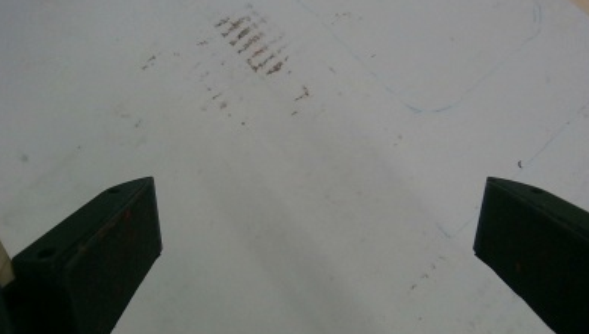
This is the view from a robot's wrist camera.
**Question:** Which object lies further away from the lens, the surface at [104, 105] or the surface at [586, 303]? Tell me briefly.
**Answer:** The surface at [104, 105] is the more distant one.

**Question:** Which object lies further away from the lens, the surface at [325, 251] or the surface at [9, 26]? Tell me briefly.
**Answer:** The surface at [9, 26] is the more distant one.

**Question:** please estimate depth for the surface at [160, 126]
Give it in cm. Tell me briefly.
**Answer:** Close to 25.5 centimeters.

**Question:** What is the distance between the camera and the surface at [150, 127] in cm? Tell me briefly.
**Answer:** I'd estimate 25.5 centimeters.

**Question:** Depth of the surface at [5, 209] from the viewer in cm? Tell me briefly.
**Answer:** Its depth is about 23.2 centimeters.

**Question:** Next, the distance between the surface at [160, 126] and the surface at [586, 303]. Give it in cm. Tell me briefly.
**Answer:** roughly 25.7 centimeters

